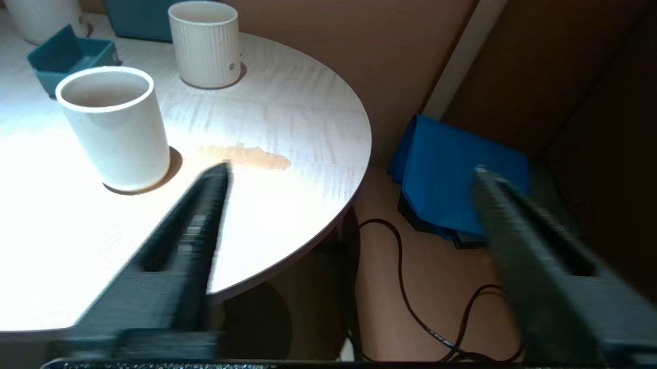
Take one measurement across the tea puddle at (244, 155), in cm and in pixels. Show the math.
Actual size ≈ 11.0 cm
Edge pixels: (197, 149), (290, 161)
Size in the image = sqrt((290 - 197)^2 + (161 - 149)^2) = 94 px
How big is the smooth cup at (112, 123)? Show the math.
Actual size ≈ 11.5 cm
Edge pixels: (99, 67), (129, 191)
Size in the image = sqrt((129 - 99)^2 + (191 - 67)^2) = 128 px
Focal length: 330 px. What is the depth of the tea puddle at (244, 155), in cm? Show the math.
Depth = focal length * actual size / size in the image = 330 * 11.0 / 94 = 38.6 cm
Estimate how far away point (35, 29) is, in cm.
50.2
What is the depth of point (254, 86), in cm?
50.6
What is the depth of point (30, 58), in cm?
39.3
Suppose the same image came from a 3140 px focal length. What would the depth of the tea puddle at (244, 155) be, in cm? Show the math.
Depth = focal length * actual size / size in the image = 3140 * 11.0 / 94 = 367.4 cm
